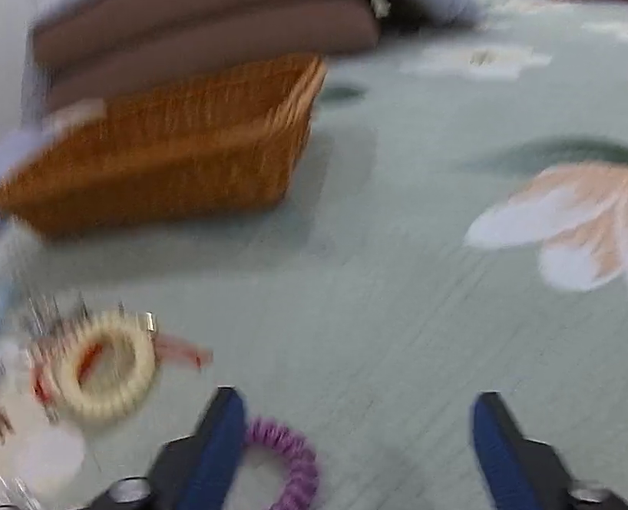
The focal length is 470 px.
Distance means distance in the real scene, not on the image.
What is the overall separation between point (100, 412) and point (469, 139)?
29.6 cm

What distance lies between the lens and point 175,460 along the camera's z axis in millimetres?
85

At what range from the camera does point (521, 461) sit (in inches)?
3.16

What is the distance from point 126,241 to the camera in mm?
313

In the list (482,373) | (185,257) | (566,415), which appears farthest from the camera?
(185,257)

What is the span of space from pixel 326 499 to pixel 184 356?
0.101 m

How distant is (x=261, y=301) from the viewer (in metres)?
0.235

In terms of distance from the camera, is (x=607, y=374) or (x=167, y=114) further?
(x=167, y=114)

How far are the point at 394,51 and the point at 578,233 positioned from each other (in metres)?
0.420

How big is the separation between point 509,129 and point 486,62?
18.8 centimetres

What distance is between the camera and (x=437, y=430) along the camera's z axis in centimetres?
15.8

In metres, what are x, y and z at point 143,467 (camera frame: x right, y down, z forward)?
(-0.072, 0.086, 0.171)

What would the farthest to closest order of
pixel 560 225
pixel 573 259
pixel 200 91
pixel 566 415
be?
pixel 200 91, pixel 560 225, pixel 573 259, pixel 566 415

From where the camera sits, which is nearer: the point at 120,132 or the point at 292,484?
the point at 292,484

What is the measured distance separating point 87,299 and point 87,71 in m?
0.623

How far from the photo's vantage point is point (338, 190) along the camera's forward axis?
302mm

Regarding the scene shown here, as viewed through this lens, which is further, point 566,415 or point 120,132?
point 120,132

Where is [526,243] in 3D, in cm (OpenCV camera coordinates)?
(10.8, -0.7, 22.4)

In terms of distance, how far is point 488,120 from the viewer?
13.63 inches

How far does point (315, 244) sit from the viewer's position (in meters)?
0.262

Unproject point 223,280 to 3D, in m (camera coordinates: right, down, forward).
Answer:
(-0.050, 0.014, 0.255)

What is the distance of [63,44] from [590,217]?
0.844 m

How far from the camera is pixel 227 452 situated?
99mm
